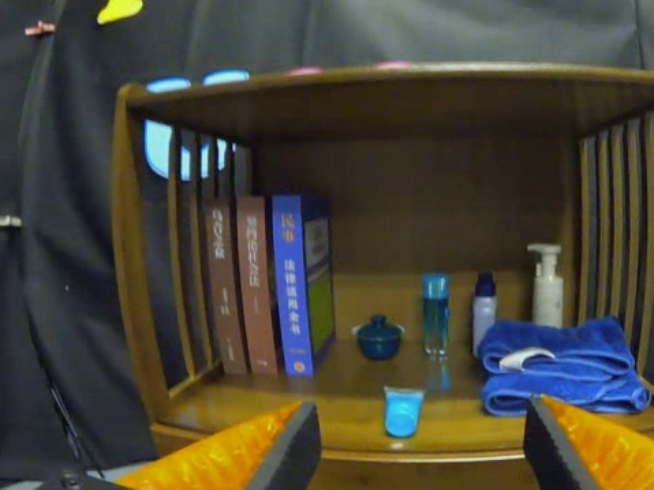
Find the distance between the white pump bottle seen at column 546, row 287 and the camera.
562 mm

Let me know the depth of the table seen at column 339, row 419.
443 mm

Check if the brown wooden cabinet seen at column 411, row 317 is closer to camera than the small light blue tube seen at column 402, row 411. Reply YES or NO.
NO

